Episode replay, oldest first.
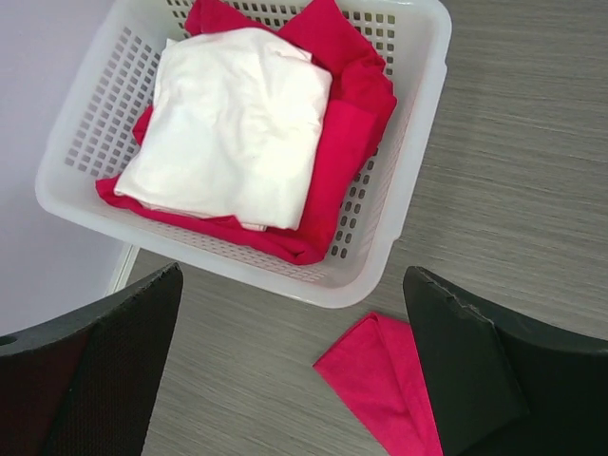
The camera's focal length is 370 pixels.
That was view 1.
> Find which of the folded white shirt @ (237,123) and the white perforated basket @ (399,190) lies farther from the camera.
The folded white shirt
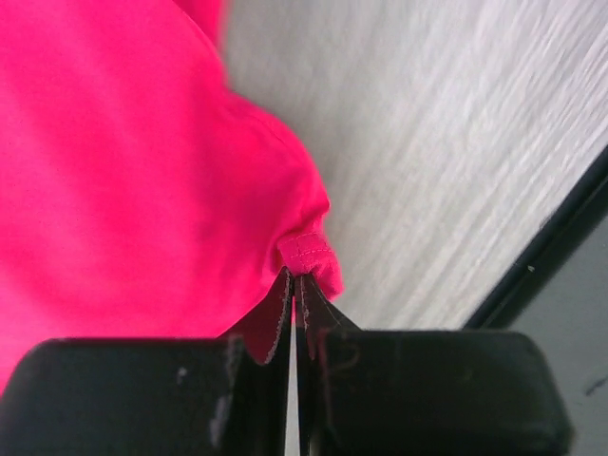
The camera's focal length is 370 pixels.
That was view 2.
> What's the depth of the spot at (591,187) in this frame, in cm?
~15.0 centimeters
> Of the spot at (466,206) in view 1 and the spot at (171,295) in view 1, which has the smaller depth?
The spot at (171,295) in view 1
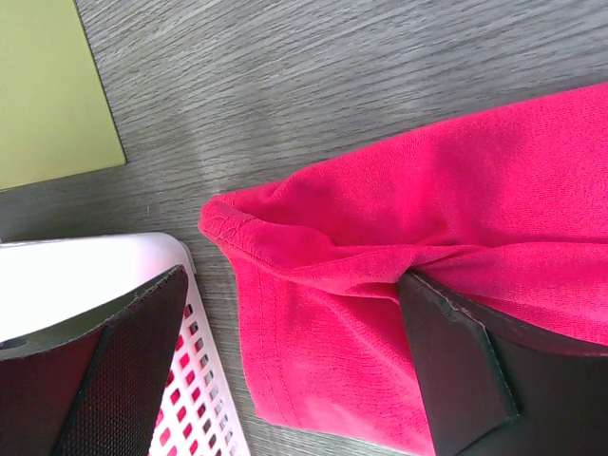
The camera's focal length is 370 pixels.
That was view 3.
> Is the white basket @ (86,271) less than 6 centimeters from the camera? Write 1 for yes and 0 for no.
0
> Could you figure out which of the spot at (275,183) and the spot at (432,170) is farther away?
The spot at (275,183)
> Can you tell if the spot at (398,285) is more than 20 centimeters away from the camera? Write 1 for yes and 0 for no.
0
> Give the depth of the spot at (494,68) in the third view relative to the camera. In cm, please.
~11.6 centimeters
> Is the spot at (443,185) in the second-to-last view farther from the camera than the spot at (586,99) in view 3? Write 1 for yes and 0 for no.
1
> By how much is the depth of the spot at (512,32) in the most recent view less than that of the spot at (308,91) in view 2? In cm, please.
2.9 centimeters
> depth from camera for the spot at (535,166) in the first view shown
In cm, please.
~34.8 centimeters
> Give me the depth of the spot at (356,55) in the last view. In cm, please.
~13.5 centimeters
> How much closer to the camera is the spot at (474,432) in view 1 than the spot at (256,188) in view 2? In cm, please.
5.9 centimeters
